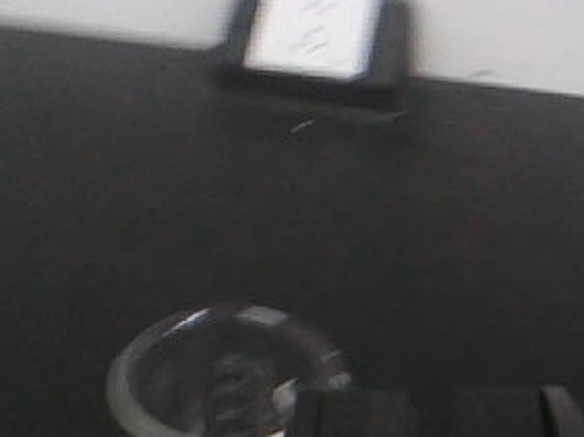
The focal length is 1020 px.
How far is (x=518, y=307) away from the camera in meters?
0.557

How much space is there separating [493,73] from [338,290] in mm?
335

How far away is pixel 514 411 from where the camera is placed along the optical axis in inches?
4.26

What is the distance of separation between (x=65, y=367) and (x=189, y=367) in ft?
0.403

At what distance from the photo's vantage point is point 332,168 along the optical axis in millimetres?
694

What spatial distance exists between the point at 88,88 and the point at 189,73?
3.11 inches

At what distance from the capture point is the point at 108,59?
84.8 centimetres

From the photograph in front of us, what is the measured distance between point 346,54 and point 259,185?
165 mm

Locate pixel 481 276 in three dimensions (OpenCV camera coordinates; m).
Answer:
(0.109, 0.034, 0.585)

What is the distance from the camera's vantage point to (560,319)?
1.797ft

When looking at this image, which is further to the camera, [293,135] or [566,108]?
[566,108]

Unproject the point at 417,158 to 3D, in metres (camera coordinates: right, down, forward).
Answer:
(0.087, -0.042, 0.711)

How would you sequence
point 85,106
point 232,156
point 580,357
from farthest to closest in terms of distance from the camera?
1. point 85,106
2. point 232,156
3. point 580,357

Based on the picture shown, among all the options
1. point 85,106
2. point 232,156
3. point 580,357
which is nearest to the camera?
point 580,357

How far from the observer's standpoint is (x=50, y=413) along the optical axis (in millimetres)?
476

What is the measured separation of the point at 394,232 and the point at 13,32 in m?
0.432

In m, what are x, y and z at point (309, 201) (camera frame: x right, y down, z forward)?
(0.011, -0.010, 0.655)

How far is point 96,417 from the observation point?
47.4 cm

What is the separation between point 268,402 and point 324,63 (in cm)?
43.0

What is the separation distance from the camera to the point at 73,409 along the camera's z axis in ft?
1.573

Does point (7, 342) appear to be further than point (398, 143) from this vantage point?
No

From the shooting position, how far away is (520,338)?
1.748ft
